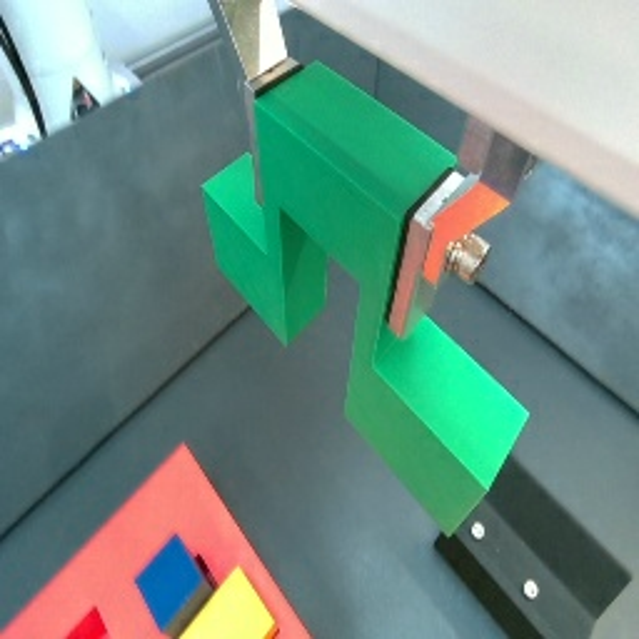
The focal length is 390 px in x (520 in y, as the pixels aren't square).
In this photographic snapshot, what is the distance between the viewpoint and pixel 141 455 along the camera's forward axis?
383 millimetres

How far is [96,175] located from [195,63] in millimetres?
139

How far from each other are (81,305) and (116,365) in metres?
0.054

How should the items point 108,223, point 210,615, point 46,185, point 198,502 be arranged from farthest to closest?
point 108,223
point 46,185
point 198,502
point 210,615

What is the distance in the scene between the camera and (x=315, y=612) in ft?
1.056

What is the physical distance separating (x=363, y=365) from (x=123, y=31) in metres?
0.821

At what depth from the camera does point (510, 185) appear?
0.308 feet

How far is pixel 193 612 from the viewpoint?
24.8 centimetres

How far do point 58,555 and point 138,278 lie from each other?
20.0cm

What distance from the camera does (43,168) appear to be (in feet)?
1.135

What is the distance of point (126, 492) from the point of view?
0.366 m

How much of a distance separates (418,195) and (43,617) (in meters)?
0.325

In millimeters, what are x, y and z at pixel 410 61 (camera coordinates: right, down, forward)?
(18, -36, 72)

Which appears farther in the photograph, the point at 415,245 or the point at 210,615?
the point at 210,615

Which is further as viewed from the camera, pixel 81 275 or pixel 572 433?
pixel 572 433

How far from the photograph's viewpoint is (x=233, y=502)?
363mm

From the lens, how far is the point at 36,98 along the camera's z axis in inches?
16.57

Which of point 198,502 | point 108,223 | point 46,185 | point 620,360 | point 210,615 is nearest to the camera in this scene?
point 210,615

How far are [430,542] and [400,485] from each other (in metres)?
0.045

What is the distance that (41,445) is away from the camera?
1.162 ft

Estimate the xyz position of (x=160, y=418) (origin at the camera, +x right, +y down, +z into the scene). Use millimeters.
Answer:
(-155, 74, 401)

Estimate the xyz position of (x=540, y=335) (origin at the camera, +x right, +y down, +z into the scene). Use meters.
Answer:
(0.267, 0.012, 0.454)
